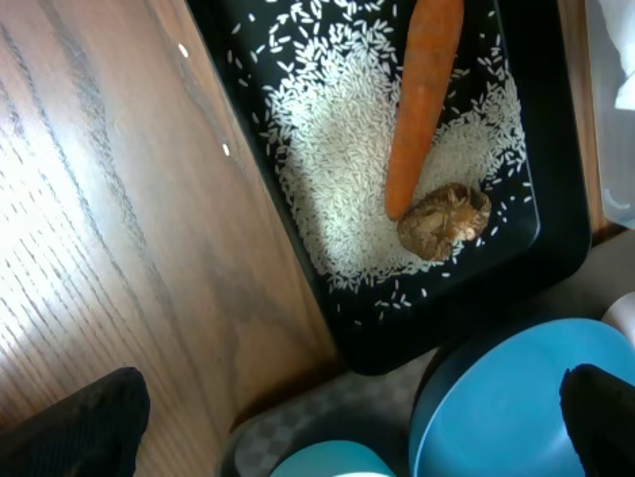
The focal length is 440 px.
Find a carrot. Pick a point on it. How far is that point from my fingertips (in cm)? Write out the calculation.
Where the fingertips would meet: pixel (352, 390), depth ≈ 9.5 cm
Carrot: pixel (439, 11), depth ≈ 23.3 cm
Ahead = object depth - fingertip depth = 23.3 - 9.5 = 13.8 cm
Right of the fingertips ≈ 4.5 cm
Down from the fingertips ≈ -15.3 cm
Total distance = √(ahead² + right² + down²) = √(13.8² + 4.5² + (-15.3)²) = 21.1 cm
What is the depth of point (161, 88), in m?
0.23
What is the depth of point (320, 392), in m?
0.31
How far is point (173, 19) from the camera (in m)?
0.22
